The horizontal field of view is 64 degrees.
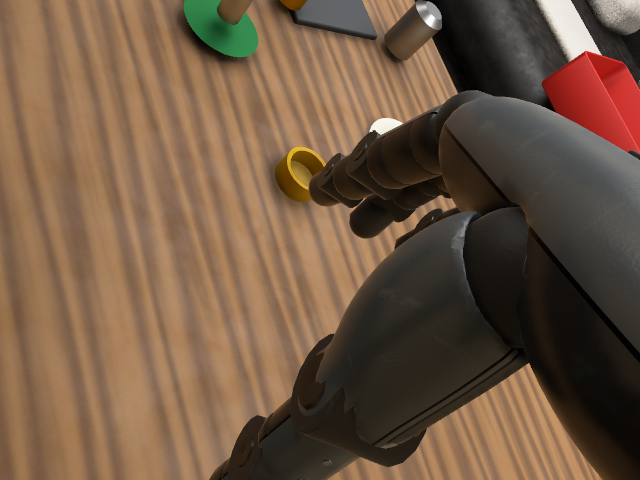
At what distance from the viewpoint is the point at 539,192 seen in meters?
0.083

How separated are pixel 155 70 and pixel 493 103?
400mm

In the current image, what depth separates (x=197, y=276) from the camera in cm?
39.4

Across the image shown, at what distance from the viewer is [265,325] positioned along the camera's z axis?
412 mm

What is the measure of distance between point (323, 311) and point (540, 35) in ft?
6.162

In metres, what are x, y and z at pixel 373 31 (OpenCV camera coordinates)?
(0.070, -0.275, 0.677)

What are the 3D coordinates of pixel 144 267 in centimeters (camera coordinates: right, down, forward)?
(-12.7, 2.0, 37.2)

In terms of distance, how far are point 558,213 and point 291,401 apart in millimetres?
71

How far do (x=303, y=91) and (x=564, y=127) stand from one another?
0.487m

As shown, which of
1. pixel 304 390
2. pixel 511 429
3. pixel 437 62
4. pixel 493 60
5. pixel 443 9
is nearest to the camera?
pixel 304 390

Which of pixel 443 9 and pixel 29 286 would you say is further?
pixel 443 9

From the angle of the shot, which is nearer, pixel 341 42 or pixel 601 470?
pixel 601 470

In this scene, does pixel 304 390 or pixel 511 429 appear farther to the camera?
pixel 511 429

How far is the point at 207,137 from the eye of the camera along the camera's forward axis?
0.455 meters

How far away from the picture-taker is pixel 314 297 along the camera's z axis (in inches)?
17.83

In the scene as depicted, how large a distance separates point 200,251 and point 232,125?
0.137 m

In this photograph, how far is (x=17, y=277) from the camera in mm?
321

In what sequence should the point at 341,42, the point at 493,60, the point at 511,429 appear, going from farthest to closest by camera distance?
1. the point at 493,60
2. the point at 341,42
3. the point at 511,429

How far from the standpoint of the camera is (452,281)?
0.085 metres

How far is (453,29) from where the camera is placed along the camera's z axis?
77.97 inches

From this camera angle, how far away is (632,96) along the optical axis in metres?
1.830

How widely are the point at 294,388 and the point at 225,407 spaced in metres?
0.268

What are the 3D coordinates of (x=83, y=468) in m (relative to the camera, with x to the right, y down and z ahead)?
(-0.138, 0.134, 0.301)
